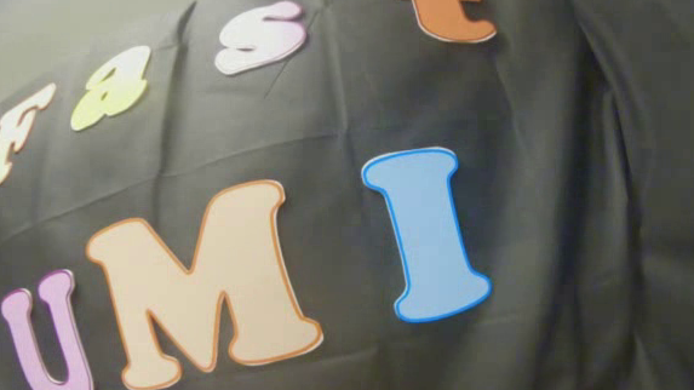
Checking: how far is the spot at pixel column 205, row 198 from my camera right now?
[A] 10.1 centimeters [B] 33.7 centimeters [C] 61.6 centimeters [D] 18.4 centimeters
C
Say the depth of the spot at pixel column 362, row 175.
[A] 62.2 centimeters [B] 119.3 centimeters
A
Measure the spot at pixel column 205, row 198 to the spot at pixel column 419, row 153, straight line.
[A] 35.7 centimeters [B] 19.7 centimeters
A
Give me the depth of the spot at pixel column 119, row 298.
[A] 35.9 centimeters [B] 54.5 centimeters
B
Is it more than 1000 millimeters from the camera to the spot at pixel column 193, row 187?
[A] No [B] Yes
A
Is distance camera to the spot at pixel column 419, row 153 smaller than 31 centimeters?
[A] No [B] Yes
A
